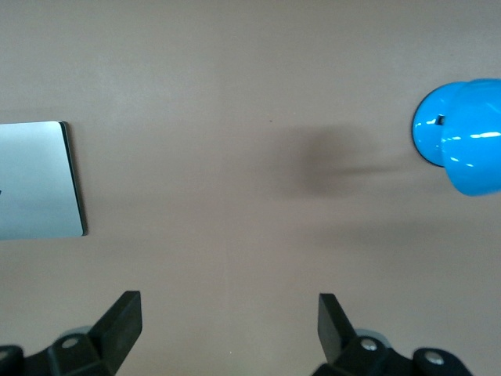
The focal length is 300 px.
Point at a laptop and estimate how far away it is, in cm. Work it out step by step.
Location: (39, 193)
Edges: (38, 122), (42, 237)
Apparent span = sqrt((42 - 38)^2 + (237 - 122)^2) = 115 px
Physical span: about 21.3 cm
Depth = focal length * physical span / apparent span = 300 * 21.3 / 115 = 55.6 cm
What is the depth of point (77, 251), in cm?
57.9
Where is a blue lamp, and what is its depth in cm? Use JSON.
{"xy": [456, 124], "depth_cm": 29.2}
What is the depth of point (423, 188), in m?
0.533
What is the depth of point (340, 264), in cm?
56.7
